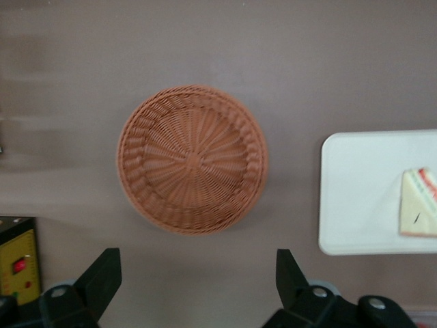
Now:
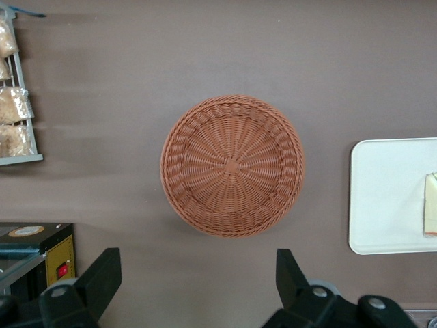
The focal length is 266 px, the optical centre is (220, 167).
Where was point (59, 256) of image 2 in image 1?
[16, 251]
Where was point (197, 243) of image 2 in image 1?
[161, 239]
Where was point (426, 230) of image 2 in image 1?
[402, 230]
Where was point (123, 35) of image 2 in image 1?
[79, 21]
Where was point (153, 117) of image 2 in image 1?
[113, 109]
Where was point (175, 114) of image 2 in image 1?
[136, 105]
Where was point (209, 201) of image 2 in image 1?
[171, 197]
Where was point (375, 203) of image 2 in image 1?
[348, 200]
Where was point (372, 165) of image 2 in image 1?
[345, 160]
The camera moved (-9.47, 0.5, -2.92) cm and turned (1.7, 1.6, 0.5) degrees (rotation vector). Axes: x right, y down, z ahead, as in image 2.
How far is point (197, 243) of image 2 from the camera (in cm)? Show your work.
Match in image 1: (161, 239)
Lens distortion: small
Corrected for the turn = (161, 239) rotated by (-1.7, -1.6, -0.5) degrees = (153, 249)
Disparity in x = 153 − 197 = -44 px
Pixels from centre = 153 − 220 = -67 px
Depth = (focal length × move right − pixels from centre × move ahead) ÷ disparity = (266 × (-9.47) − (-67) × (-2.92)) ÷ (-44) = (-2519.02 − 195.64) ÷ (-44) = -2714.66 ÷ (-44) = 61.7 cm
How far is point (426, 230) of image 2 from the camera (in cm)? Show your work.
Match in image 1: (402, 230)
Lens distortion: small
Corrected for the turn = (402, 230) rotated by (-1.7, -1.6, -0.5) degrees = (393, 236)
Disparity in x = 393 − 426 = -33 px
Pixels from centre = 393 − 220 = 173 px
Depth = (focal length × move right − pixels from centre × move ahead) ÷ disparity = (266 × (-9.47) − 173 × (-2.92)) ÷ (-33) = (-2519.02 − (-505.16)) ÷ (-33) = -2013.86 ÷ (-33) = 61.0 cm
